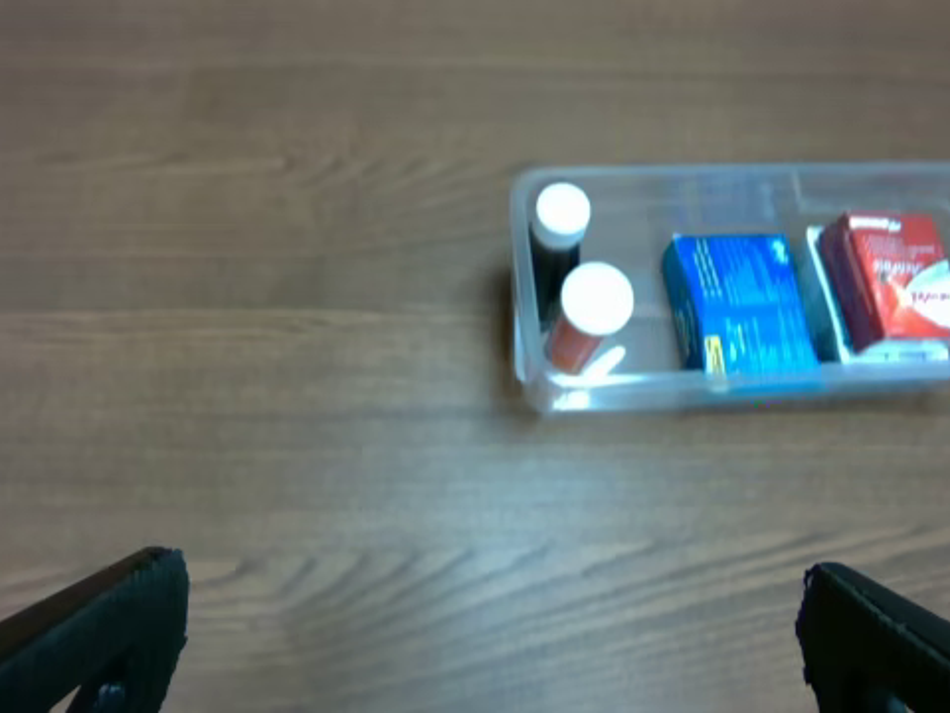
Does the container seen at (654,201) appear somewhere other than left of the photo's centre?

Yes

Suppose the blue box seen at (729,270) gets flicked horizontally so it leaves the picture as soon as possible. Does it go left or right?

Right

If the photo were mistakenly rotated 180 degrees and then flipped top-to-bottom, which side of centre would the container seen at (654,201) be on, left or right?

Left

